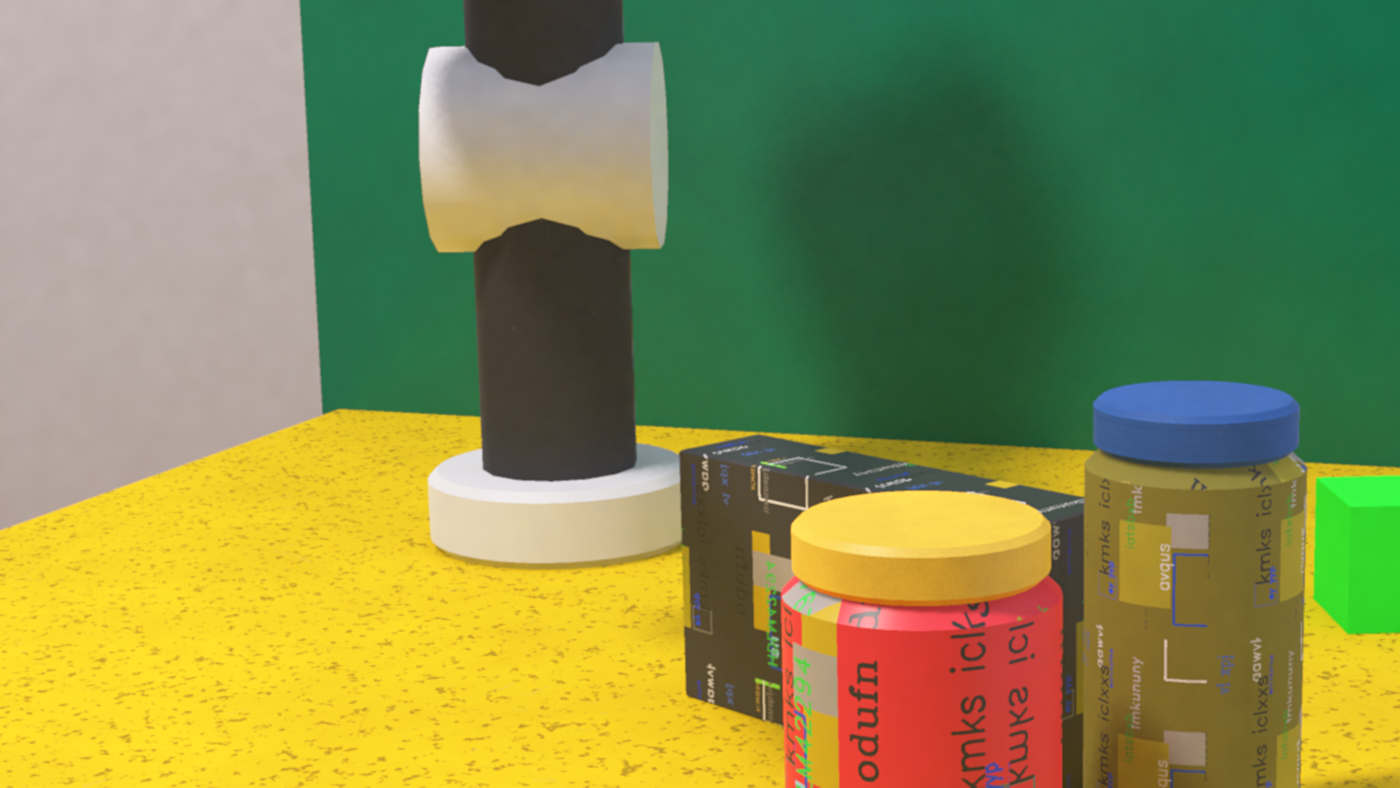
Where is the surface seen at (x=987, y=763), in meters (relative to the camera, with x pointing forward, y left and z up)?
(0.603, -0.073, -0.094)

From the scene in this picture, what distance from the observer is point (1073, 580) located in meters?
0.74

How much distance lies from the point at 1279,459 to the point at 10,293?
2526 mm

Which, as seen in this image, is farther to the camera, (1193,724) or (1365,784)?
(1365,784)

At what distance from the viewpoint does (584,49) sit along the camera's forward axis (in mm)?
1040

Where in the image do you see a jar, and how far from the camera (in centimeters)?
(1194, 588), 66.3 centimeters

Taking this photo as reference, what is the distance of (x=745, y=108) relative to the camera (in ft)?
4.29

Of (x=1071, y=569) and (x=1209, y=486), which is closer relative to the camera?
(x=1209, y=486)

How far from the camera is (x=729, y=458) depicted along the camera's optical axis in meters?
0.83

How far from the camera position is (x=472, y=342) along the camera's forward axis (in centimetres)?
140.0

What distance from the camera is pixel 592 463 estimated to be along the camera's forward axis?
1.07 meters

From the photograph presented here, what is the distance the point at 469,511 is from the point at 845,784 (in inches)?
18.60

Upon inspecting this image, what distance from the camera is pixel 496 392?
3.518 ft

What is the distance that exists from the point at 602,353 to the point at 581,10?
152 mm

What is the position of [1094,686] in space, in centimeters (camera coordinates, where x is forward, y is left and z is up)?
(69.0, -11.5, -8.5)

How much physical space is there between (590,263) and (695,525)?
0.24 meters

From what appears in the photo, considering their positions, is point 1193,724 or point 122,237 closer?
point 1193,724

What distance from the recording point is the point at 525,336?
1.06m
